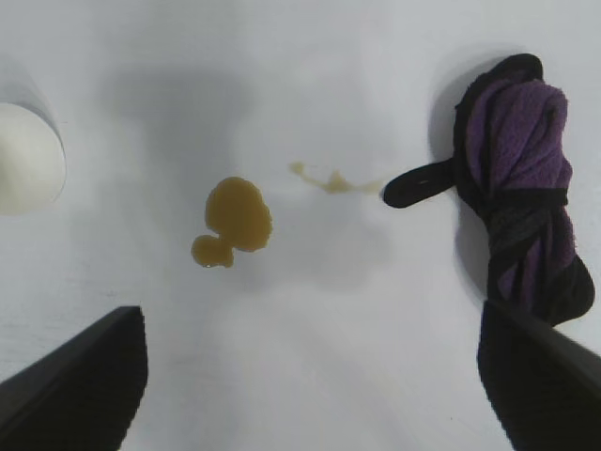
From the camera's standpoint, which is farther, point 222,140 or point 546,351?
point 222,140

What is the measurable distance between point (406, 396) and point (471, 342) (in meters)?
0.05

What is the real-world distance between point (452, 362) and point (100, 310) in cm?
21.5

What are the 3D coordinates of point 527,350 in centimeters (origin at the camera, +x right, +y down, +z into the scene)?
(4.6, 2.8, 9.9)

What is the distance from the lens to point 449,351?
266mm

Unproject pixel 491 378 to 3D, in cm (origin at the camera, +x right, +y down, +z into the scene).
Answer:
(4.5, 3.9, 11.6)

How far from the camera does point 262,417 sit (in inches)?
11.43

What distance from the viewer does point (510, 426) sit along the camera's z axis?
0.11 metres

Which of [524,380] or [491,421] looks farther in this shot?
[491,421]

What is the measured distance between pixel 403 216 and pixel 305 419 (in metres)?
0.13

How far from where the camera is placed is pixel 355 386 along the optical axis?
27.8 centimetres

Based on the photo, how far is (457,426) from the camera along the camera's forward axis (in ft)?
0.87

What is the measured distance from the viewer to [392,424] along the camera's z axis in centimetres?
27.2

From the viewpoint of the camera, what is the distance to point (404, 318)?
10.66 inches

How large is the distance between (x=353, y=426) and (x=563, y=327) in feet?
0.41

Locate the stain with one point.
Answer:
(235, 221)

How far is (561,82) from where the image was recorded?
0.806 ft
